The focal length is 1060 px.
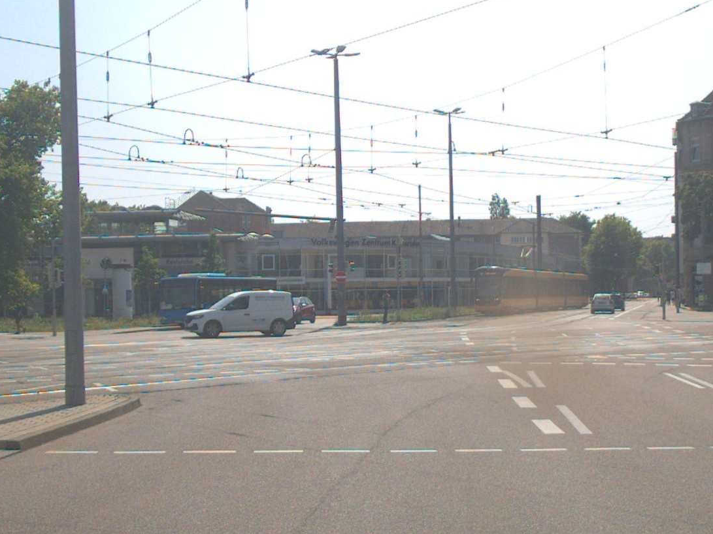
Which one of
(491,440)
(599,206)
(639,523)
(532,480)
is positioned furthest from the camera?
(599,206)

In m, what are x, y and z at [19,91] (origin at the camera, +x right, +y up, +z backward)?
(-24.95, 12.42, -80.10)

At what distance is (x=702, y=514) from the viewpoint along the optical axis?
756 centimetres

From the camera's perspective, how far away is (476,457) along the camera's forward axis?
1028 centimetres

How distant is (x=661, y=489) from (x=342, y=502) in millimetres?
2654

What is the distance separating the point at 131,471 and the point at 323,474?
1724mm

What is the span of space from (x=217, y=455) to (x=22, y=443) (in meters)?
1.98

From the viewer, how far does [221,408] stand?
49.1 feet

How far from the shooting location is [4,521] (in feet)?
24.1

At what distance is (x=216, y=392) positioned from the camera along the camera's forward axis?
17.3m

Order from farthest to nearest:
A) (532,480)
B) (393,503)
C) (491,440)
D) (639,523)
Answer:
(491,440) → (532,480) → (393,503) → (639,523)

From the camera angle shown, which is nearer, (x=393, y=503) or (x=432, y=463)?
(x=393, y=503)

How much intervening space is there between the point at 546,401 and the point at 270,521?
9.18 metres

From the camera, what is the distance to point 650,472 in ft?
31.1

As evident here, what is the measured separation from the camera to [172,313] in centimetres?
6144

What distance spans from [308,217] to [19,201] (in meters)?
26.2

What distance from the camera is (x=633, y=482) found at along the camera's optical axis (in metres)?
8.92

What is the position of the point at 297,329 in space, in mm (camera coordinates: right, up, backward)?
(-2447, -2471, -43889)

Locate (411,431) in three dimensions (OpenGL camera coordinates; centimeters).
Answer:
(66, -187, -1256)

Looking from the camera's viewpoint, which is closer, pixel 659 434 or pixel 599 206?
pixel 659 434

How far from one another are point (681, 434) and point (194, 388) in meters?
8.71

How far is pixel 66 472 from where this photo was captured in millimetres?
9505

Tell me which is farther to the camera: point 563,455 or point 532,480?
point 563,455
